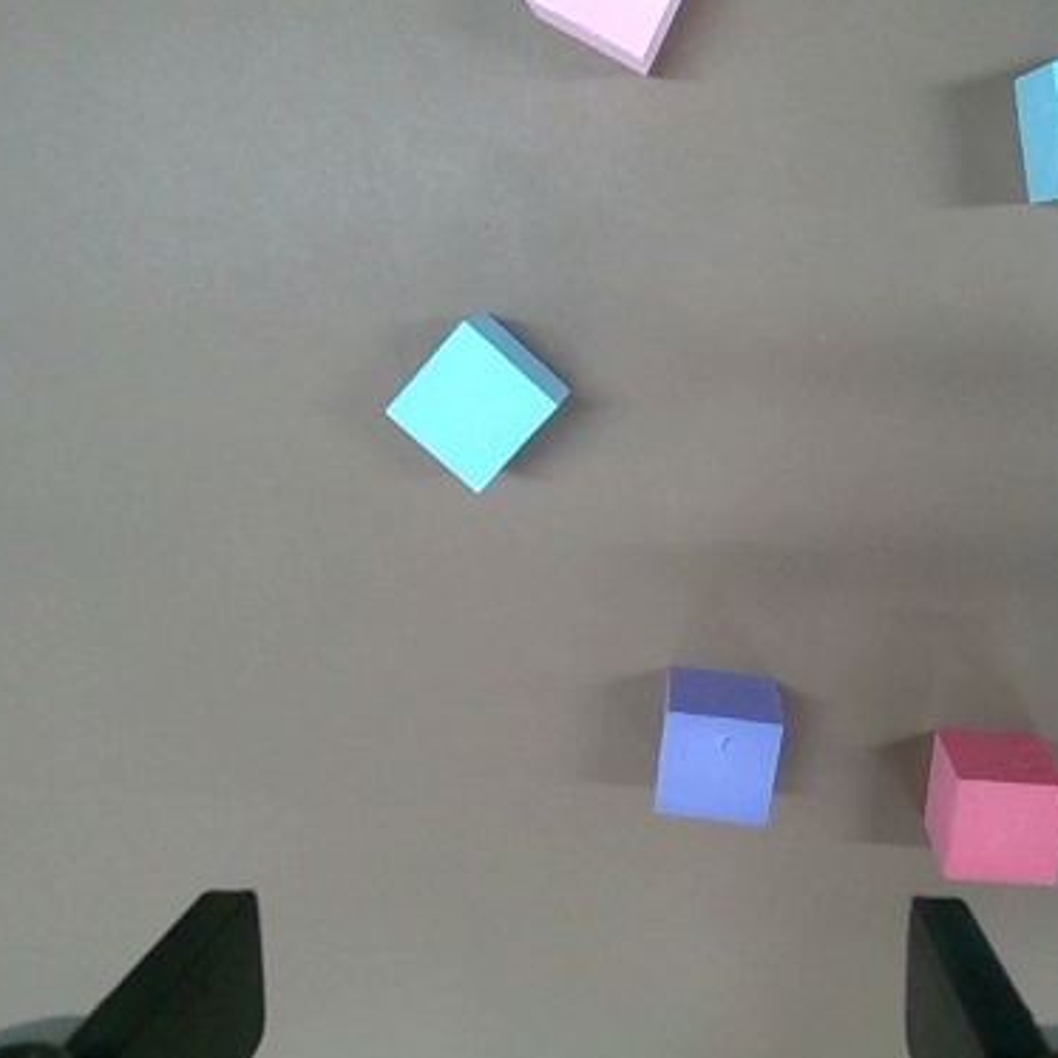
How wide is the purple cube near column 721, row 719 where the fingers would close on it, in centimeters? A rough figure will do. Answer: Approximately 6cm
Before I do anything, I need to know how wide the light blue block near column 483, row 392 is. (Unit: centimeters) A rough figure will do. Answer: Approximately 7cm
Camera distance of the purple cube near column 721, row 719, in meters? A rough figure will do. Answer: Approximately 0.57m
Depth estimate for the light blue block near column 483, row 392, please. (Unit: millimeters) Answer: Approximately 526mm
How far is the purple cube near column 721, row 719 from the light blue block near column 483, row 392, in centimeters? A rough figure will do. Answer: Approximately 20cm
